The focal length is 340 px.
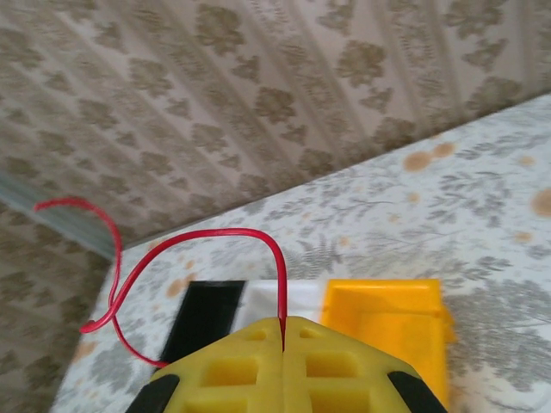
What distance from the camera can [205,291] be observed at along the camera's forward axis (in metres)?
0.515

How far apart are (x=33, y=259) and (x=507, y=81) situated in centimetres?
97.9

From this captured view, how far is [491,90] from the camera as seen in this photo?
462mm

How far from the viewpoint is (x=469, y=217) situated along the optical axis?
1.360 ft

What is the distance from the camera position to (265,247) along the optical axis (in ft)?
1.928

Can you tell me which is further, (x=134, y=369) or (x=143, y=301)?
(x=143, y=301)

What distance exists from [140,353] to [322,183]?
1.484 ft

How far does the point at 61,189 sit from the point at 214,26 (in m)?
0.568

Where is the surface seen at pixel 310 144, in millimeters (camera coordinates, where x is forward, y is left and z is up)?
(576, -55, 106)

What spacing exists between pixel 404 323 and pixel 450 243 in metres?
0.113

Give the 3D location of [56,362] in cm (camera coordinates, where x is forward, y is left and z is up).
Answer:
(75.3, 50.2, -35.5)

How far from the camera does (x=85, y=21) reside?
45.1cm

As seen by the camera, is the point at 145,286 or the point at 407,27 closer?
the point at 407,27

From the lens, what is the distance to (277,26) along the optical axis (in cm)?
42.8

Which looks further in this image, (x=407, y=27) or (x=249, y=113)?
(x=249, y=113)

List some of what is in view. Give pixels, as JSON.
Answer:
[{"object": "single red wire", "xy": [193, 234]}]

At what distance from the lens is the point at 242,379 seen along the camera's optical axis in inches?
2.88

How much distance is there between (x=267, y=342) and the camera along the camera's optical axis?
76 mm
